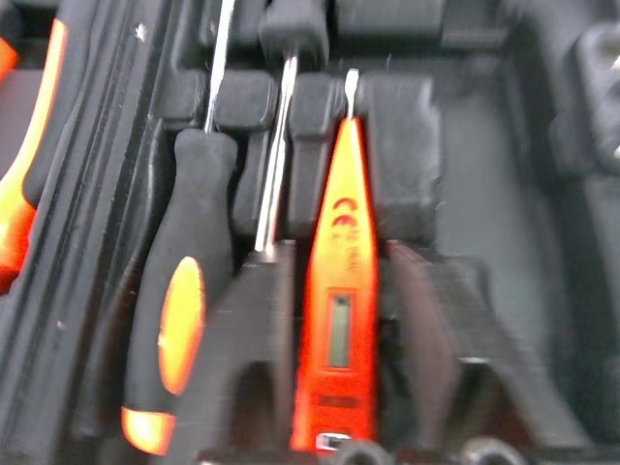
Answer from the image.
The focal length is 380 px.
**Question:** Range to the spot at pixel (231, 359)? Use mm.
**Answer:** 62mm

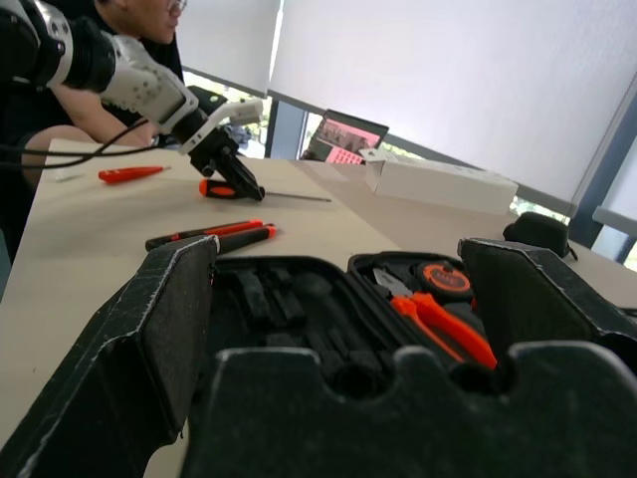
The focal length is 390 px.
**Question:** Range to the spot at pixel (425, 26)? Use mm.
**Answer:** 1044mm

